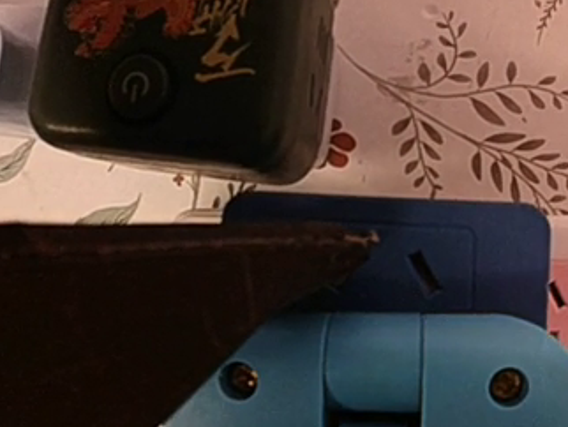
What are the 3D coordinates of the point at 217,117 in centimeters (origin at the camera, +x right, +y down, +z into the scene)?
(-1.2, -1.8, 11.0)

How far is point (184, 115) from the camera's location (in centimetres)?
11.1

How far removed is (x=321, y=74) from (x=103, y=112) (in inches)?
2.37

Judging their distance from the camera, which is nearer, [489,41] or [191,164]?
[191,164]

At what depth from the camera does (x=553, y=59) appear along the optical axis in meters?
0.181

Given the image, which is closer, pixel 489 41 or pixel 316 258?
pixel 316 258

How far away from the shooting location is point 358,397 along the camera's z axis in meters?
0.085

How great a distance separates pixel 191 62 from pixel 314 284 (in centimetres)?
5.5

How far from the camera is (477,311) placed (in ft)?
0.318

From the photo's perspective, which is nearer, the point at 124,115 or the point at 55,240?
the point at 55,240

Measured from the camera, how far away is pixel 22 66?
144mm

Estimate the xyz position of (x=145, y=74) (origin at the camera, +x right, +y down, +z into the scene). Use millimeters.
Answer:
(-27, -26, 111)

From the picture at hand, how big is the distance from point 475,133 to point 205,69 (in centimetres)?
10.7

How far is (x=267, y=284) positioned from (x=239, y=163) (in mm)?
51

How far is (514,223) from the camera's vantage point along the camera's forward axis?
9.6 centimetres

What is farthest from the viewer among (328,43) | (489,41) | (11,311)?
(489,41)

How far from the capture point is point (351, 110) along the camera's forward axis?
0.629 ft

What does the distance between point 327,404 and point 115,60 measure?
75 millimetres

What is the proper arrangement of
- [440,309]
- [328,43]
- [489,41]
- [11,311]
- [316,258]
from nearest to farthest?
[11,311] < [316,258] < [440,309] < [328,43] < [489,41]

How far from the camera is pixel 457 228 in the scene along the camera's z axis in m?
0.098

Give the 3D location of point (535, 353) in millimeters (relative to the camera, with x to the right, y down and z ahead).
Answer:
(35, 21, 79)

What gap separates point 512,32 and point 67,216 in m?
0.167

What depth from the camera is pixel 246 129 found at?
4.33 inches
